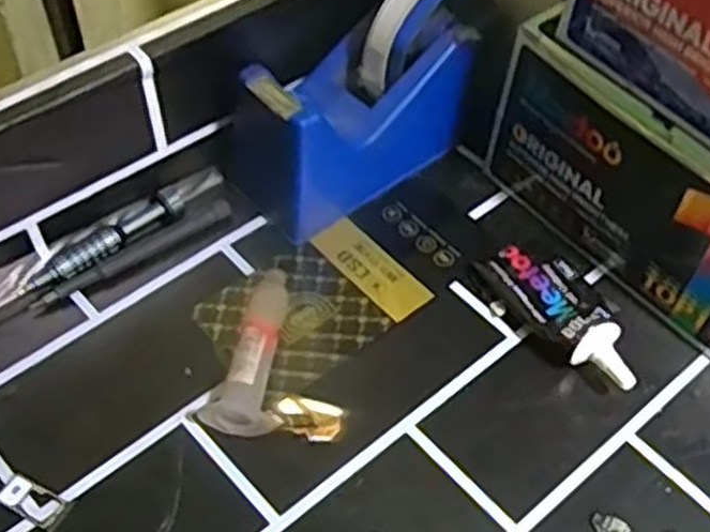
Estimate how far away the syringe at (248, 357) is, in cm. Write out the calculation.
Edges: (284, 272), (213, 430)
Actual span parallel to the image plane ≈ 8.2 cm
Span in pixels = √((284 - 213)² + (430 - 272)²) = 173 px
Focal length ≈ 840 px
Depth = focal length × actual span / span in pixels = 840 × 8.2 / 173 = 39.8 cm
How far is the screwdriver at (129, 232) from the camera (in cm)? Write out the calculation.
Edges: (23, 286), (221, 174)
Actual span parallel to the image plane ≈ 11.7 cm
Span in pixels = √((221 - 23)² + (286 - 174)²) = 227 px
Depth = focal length × actual span / span in pixels = 840 × 11.7 / 227 = 43.3 cm
